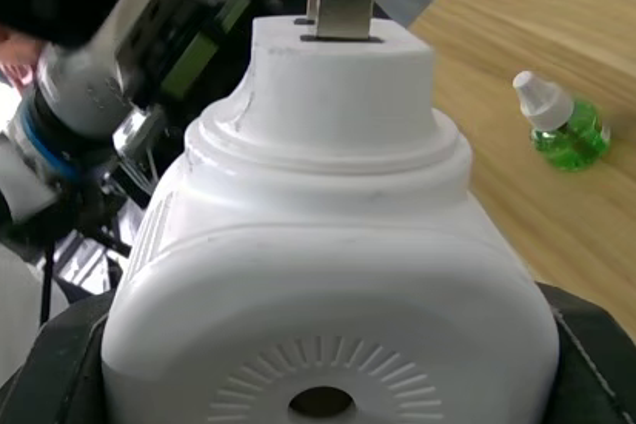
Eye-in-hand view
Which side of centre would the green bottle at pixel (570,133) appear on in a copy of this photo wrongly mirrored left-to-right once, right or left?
left
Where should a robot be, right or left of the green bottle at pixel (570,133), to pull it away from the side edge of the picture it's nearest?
left
